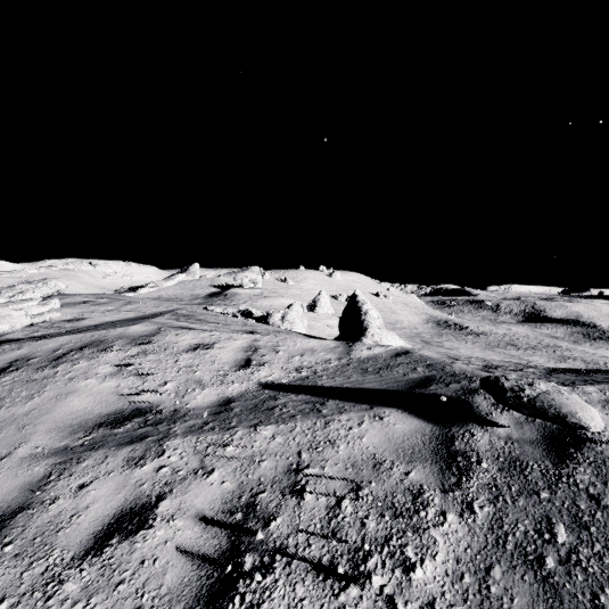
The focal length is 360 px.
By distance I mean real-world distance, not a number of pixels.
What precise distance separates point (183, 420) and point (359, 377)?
2834 millimetres

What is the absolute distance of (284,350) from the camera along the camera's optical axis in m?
7.56

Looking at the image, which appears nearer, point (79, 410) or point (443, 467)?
point (443, 467)

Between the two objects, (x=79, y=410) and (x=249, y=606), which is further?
(x=79, y=410)

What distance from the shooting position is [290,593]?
8.51 feet

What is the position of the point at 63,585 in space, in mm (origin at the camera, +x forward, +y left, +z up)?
(2736, 1743, -2031)

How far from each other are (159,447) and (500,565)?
3.29 meters

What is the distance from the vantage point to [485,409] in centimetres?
436

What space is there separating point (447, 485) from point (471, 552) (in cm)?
62

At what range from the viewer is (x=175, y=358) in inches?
261

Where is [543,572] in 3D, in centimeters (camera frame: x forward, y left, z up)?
(256, -163, -183)

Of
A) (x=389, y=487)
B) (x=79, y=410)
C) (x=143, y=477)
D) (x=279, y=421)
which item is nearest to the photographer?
(x=389, y=487)

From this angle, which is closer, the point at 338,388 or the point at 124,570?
the point at 124,570

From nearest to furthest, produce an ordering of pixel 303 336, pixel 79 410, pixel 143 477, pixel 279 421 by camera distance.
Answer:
pixel 143 477
pixel 279 421
pixel 79 410
pixel 303 336

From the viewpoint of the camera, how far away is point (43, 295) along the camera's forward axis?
11.7 meters

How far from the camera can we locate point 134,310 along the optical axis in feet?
40.7

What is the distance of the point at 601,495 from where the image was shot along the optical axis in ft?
9.93

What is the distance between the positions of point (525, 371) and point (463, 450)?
4.06 metres

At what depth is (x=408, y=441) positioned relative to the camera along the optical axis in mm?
3931

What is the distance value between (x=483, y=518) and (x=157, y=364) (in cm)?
521

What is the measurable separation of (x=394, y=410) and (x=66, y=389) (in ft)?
15.3

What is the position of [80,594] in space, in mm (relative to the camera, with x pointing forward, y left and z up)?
(2669, 1578, -2044)

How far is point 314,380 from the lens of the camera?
20.4 feet
